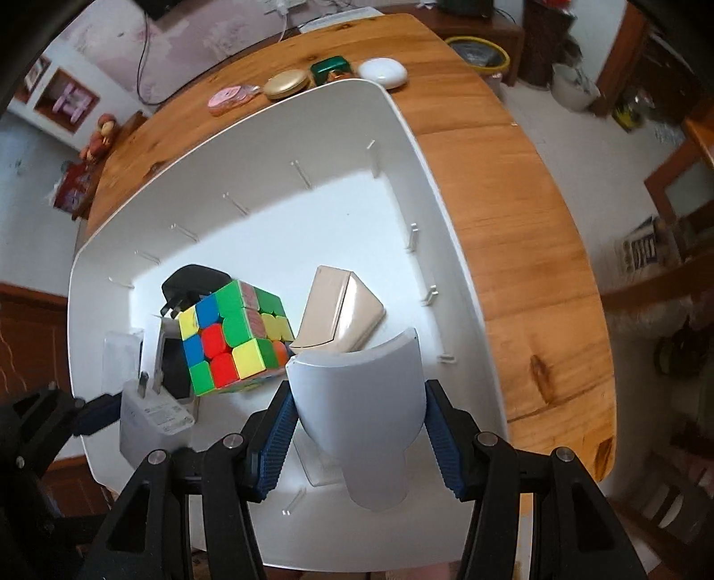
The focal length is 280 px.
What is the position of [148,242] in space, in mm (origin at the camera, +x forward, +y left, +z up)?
(188, 193, 66)

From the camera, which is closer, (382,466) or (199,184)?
(382,466)

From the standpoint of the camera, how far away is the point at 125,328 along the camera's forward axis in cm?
21.3

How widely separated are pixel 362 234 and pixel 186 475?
0.563 ft

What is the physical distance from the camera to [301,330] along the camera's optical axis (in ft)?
0.52

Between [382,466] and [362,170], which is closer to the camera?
[382,466]

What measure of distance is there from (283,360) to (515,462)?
129mm

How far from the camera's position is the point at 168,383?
0.16 metres

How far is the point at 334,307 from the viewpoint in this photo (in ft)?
0.52

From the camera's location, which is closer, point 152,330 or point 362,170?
point 152,330

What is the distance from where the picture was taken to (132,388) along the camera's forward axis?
108 millimetres

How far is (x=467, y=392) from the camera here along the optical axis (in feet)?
0.41

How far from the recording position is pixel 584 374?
0.15 metres

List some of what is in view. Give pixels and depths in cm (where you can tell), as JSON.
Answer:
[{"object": "wooden table", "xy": [514, 214], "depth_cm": 17.0}, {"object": "pink tape", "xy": [229, 97], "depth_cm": 22.6}, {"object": "gold case", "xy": [285, 84], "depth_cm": 21.0}, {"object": "green box", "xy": [330, 65]}, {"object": "white oval case", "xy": [383, 71]}]

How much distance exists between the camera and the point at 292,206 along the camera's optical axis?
0.653ft

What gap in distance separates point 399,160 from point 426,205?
0.04 meters

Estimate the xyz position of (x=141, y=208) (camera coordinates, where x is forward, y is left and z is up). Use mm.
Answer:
(148, 168, 82)

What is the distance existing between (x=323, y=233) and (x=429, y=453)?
0.549 feet
